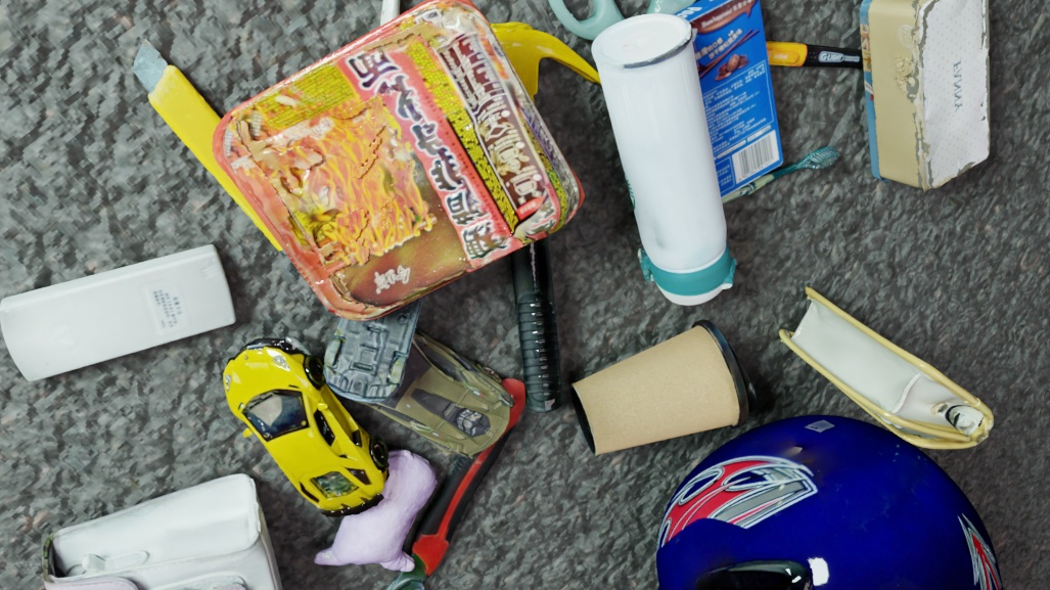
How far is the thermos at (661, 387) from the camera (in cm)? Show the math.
Edges: (585, 439), (739, 364)
Physical size across the view: about 14.0 cm
Size in pixels = sqrt((739 - 585)^2 + (439 - 364)^2) = 171 px
Focal length: about 940 px
Depth = focal length * physical size / size in pixels = 940 * 14.0 / 171 = 77.0 cm
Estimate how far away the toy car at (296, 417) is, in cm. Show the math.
Edges: (243, 348), (368, 509)
Physical size across the view: about 14.4 cm
Size in pixels = sqrt((368 - 243)^2 + (509 - 348)^2) = 204 px
Depth = focal length * physical size / size in pixels = 940 * 14.4 / 204 = 66.4 cm
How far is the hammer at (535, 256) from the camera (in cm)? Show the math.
Edges: (523, 23), (553, 411)
Physical size across the view: about 28.6 cm
Size in pixels = sqrt((553 - 523)^2 + (411 - 23)^2) = 389 px
Depth = focal length * physical size / size in pixels = 940 * 28.6 / 389 = 69.1 cm
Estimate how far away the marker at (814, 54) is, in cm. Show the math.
Edges: (767, 53), (862, 58)
Physical size across the view: about 7.6 cm
Size in pixels = sqrt((862 - 767)^2 + (58 - 53)^2) = 95 px
Depth = focal length * physical size / size in pixels = 940 * 7.6 / 95 = 75.2 cm
